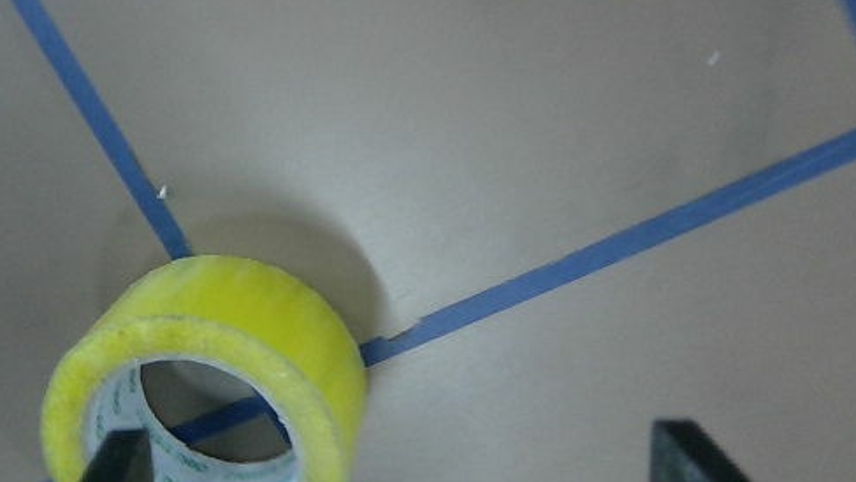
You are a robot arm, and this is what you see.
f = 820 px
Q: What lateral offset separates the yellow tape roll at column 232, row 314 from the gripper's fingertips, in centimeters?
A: 4.7 cm to the left.
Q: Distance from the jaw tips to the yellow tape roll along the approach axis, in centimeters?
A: About 11.3 cm.
